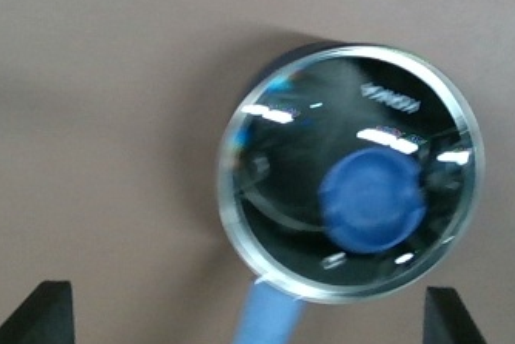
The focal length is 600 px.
(1) How far does the lidded pot at (282, 165) sit to either side of the jaws? (in cm)
Solution: Right: 0.7 cm
(2) Would the lidded pot at (282, 165) remain out ahead of the end effector after it moves 45 cm forward? Write 1 for yes and 0 for no.
Solution: 0
